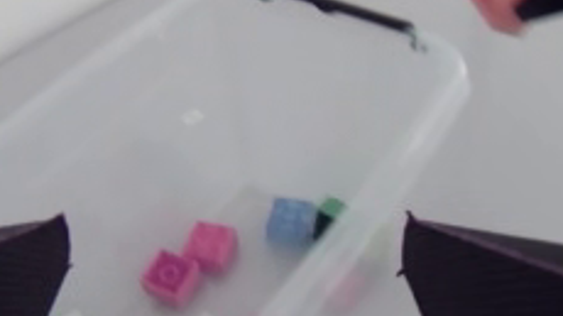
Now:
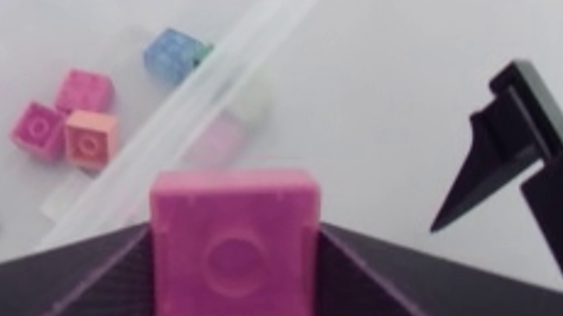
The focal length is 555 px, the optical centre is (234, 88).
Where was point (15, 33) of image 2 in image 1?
[149, 183]
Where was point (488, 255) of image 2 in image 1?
out of view
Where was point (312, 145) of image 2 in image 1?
hidden
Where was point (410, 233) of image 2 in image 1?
out of view
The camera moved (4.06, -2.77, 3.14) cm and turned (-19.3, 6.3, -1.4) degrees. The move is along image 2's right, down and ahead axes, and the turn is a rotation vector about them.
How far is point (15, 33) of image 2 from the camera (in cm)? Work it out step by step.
Same point in image 1: (149, 183)
Lens distortion: too large to triangulate
Depth ~ 33.7 cm
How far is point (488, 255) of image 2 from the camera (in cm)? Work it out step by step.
Same point in image 1: out of view, so can't triangulate
Depth ~ 32.7 cm
